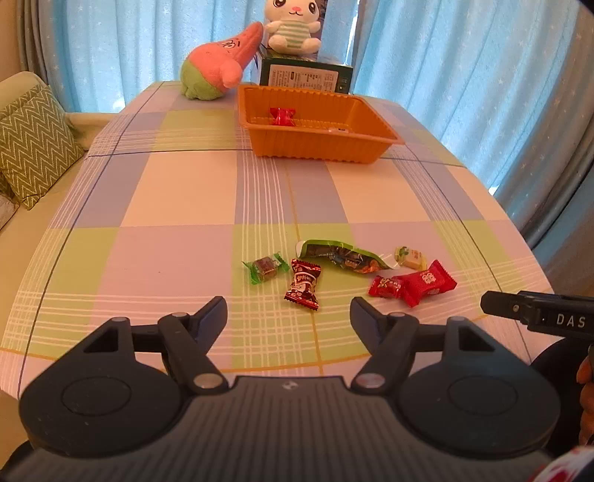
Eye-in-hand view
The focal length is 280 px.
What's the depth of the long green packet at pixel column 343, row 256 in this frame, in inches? Maybe 11.4 inches.
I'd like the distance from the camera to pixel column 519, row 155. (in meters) Its depth is about 0.850 meters.
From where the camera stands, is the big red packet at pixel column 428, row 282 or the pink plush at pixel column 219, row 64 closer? The big red packet.
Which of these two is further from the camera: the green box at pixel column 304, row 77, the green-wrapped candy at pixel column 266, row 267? The green box is farther.
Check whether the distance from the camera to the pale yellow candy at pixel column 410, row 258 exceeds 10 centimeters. Yes.
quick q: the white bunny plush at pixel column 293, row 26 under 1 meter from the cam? Yes.
